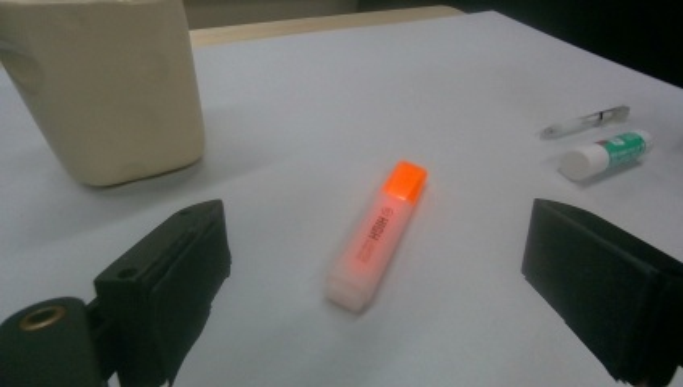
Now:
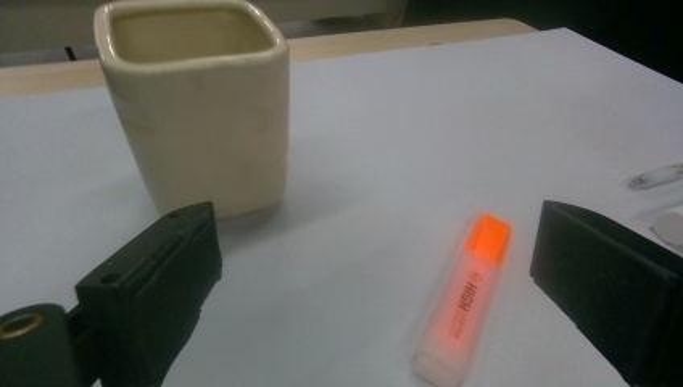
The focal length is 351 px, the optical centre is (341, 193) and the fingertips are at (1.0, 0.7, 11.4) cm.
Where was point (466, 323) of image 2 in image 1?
[375, 250]
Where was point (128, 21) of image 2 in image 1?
out of view
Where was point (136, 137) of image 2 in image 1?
[25, 85]
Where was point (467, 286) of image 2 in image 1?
[379, 219]
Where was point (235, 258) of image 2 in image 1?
[153, 213]
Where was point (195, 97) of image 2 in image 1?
[82, 37]
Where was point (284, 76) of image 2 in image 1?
[180, 24]
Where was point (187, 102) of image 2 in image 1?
[74, 42]
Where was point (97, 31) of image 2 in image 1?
out of view
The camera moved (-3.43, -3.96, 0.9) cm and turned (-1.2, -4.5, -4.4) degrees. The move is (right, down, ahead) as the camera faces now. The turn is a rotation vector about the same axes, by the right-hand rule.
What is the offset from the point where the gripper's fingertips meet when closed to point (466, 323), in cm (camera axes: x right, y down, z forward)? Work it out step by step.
Same point in image 1: (375, 250)
Lens distortion: small
Without the rotation = (375, 250) rotated by (1.2, 4.5, 4.4) degrees = (399, 247)
Disparity in y = 247 - 323 = -76 px
Pixels from centre = 247 - 193 = 54 px
Depth = (focal length × move down - pixels from centre × move ahead) / disparity = (351 × (-3.96) - 54 × 0.9) / (-76) = (-1389.96 - 48.6) / (-76) = -1438.56 / (-76) = 18.9 cm
Right of the camera = (x - centre x) × depth / focal length = (466 - 341) × 18.9 / 351 = 6.7 cm
Down from the camera = (y - centre y) × depth / focal length = (323 - 193) × 18.9 / 351 = 7.0 cm
From the fingertips = (right, down, depth) - fingertips = (6.7, 7.0, 18.9) - (1.0, 0.7, 11.4) = (5.7, 6.3, 7.5) cm
Between the fingers? no
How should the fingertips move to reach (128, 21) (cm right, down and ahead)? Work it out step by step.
Same point in image 1: out of view, so can't triangulate
Depth ≈ 18.1 cm
Right of the camera ≈ -11.2 cm
Down from the camera ≈ -9.0 cm
From the fingertips = (right, down, depth) - fingertips = (-11.2, -9.0, 18.1) - (1.0, 0.7, 11.4) = (-12.2, -9.7, 6.7) cm
Between the fingers? no
